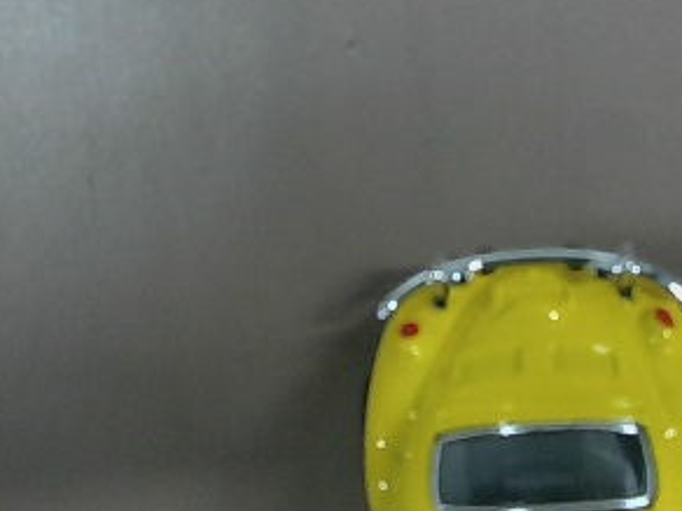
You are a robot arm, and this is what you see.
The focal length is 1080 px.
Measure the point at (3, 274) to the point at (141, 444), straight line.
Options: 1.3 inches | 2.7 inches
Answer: 1.3 inches
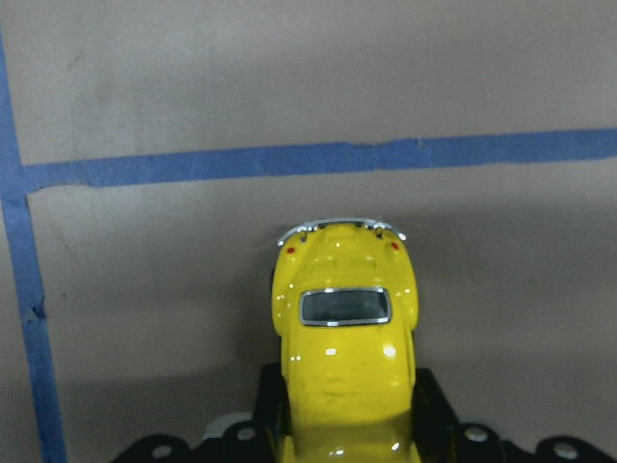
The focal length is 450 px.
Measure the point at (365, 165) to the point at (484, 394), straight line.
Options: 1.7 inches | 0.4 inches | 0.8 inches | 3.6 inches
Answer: 3.6 inches
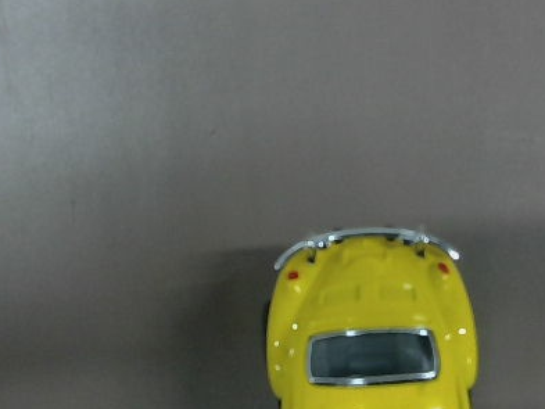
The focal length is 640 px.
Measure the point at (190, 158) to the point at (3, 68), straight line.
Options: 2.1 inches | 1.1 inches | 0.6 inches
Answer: 2.1 inches
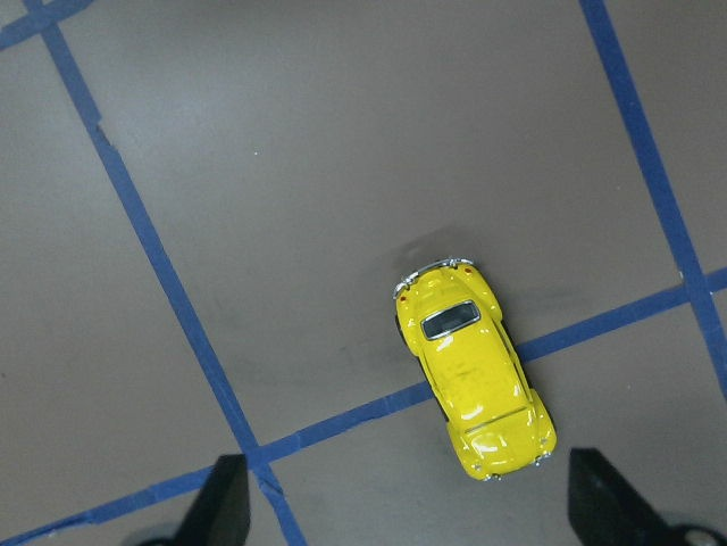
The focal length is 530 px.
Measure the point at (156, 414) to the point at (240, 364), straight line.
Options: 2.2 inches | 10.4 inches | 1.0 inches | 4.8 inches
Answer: 2.2 inches
